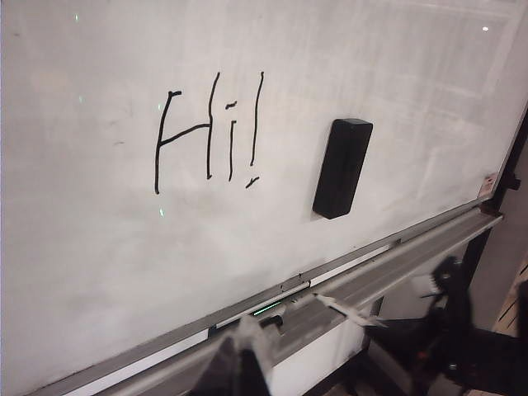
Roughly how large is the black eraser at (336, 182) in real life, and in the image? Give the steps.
Real size ~ 12.5 cm
Endpoints: (327, 218), (354, 119)
Apparent size = sqrt((354 - 327)**2 + (218 - 119)**2) = 103 px
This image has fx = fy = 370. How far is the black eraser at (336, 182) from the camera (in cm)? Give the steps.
Depth = focal length * real size / apparent size = 370 * 12.5 / 103 = 44.9 cm
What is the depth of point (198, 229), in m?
0.362
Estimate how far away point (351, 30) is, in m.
0.398
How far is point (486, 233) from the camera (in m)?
1.123
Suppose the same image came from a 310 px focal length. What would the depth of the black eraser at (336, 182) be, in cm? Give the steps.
Depth = focal length * real size / apparent size = 310 * 12.5 / 103 = 37.6 cm
